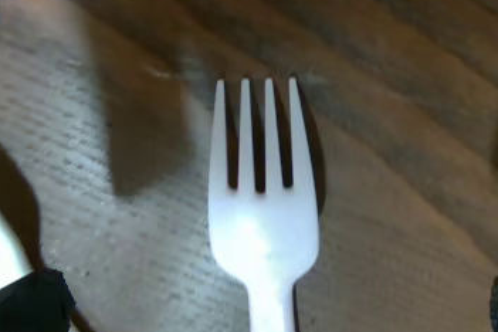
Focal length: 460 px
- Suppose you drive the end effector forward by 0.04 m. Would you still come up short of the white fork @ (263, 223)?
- no
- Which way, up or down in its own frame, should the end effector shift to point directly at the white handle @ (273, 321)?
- Down.
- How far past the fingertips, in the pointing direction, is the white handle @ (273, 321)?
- Approximately 23 mm.
